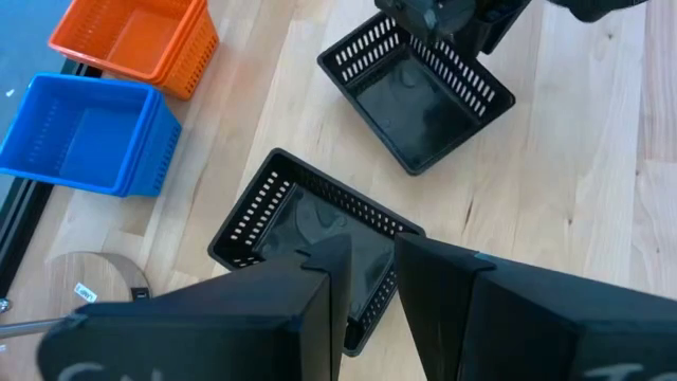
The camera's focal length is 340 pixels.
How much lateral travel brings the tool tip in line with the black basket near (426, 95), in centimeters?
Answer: It comes to 8.1 cm to the right.
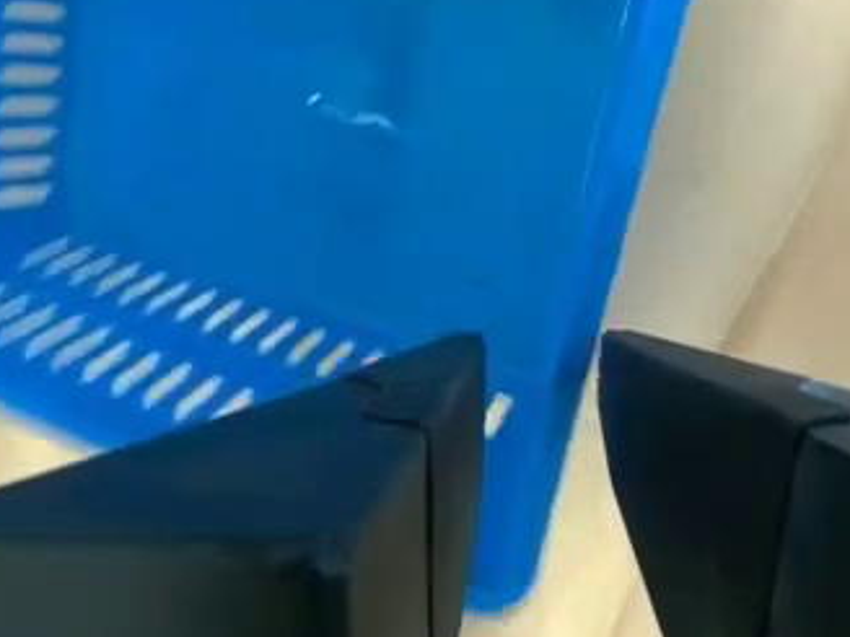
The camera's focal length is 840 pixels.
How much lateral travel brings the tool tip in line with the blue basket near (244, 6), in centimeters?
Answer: It comes to 5.9 cm to the left.
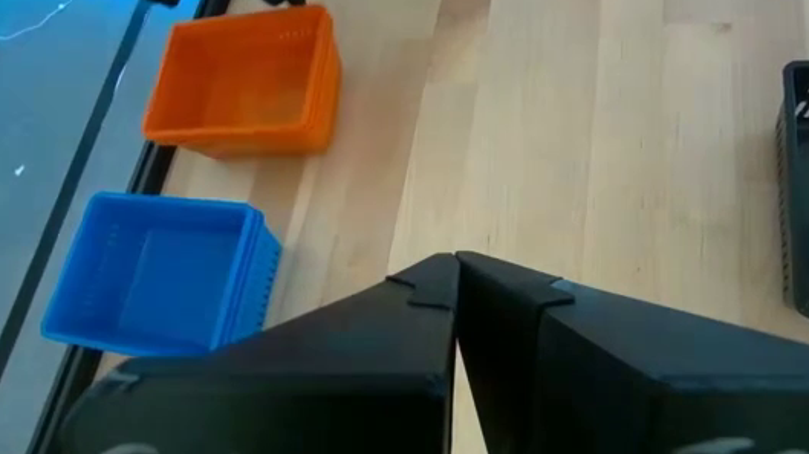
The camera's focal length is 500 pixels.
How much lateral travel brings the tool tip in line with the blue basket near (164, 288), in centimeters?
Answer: It comes to 21.2 cm to the left.
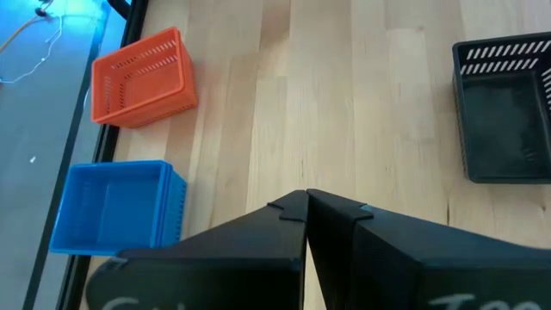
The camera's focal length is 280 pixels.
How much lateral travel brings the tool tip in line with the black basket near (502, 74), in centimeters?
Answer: It comes to 26.2 cm to the right.
